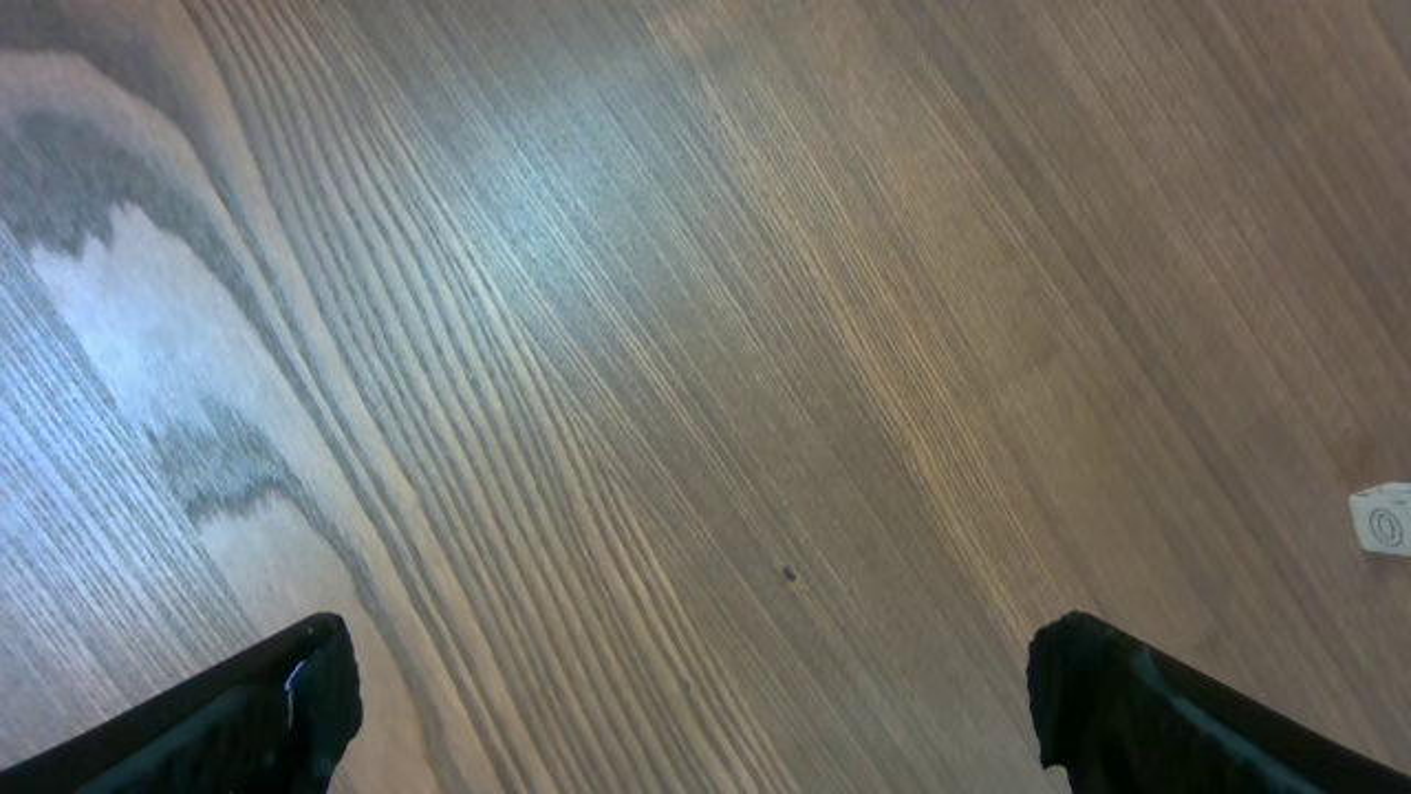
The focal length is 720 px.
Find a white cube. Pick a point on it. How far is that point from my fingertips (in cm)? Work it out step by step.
Where the fingertips would meet: at (698, 651), depth: about 9.5 cm
White cube: at (1379, 503), depth: about 36.4 cm
Ahead = object depth - fingertip depth = 36.4 - 9.5 = 26.9 cm
Right of the fingertips: about 34.7 cm
Down from the fingertips: about 2.1 cm
Distance = sqrt(ahead^2 + right^2 + down^2) = sqrt(26.9^2 + 34.7^2 + 2.1^2) = 44.0 cm
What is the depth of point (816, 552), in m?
0.325
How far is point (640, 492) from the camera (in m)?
0.314
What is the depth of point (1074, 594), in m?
0.344
